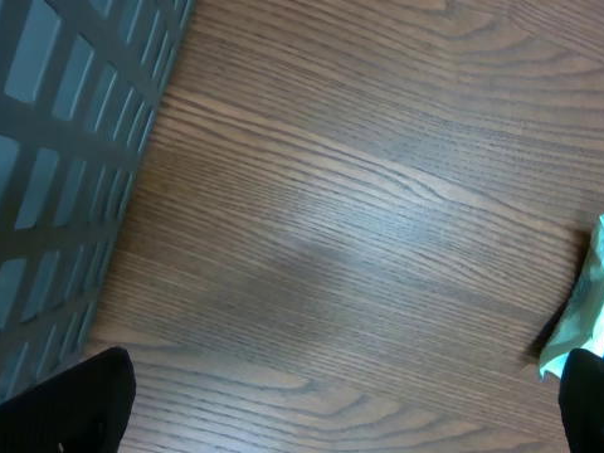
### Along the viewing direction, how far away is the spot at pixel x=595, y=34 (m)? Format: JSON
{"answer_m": 0.282}

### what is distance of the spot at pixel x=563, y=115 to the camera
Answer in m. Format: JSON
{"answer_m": 0.283}

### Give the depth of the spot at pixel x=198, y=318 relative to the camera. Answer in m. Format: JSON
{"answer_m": 0.282}

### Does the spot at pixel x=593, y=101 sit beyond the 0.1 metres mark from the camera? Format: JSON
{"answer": true}

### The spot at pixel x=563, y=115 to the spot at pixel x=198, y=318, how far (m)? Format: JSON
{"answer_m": 0.299}

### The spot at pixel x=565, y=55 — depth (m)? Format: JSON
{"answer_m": 0.282}

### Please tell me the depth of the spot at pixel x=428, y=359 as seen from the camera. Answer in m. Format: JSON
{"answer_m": 0.285}

